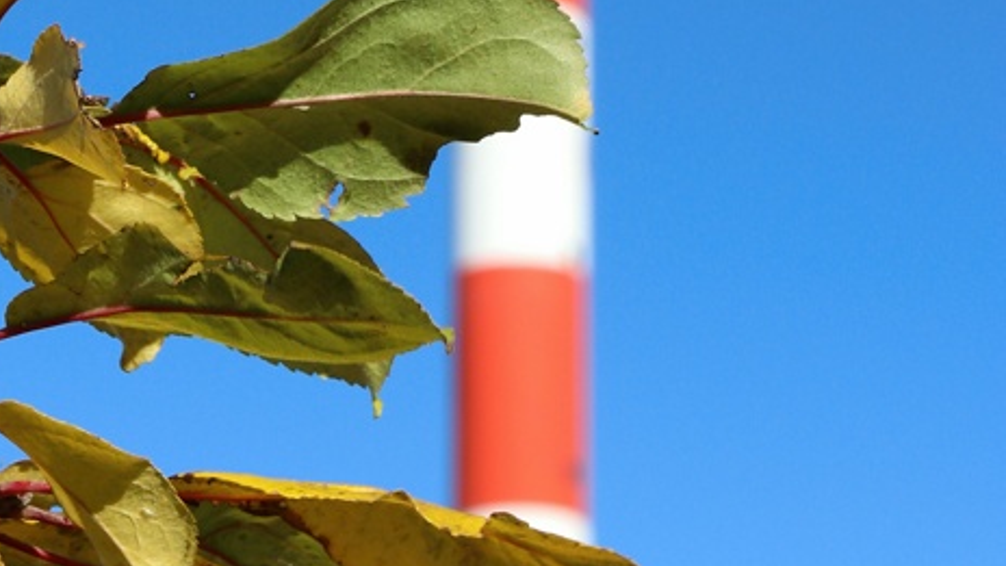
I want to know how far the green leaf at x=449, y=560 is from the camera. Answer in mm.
589
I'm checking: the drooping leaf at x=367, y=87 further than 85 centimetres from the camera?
No
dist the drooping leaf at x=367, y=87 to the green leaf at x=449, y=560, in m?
0.070
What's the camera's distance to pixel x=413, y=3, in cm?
59.7
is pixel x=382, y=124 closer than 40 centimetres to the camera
No
